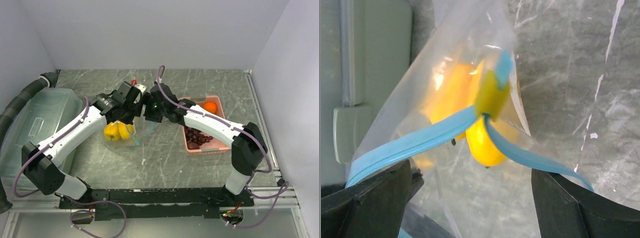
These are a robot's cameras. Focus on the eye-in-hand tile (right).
The lateral offset of the zipper near <411, 143> from the gripper fingertips is 28 millimeters to the left.
Along the camera's viewing axis, the bag near <474, 189> is 396 millimeters out.
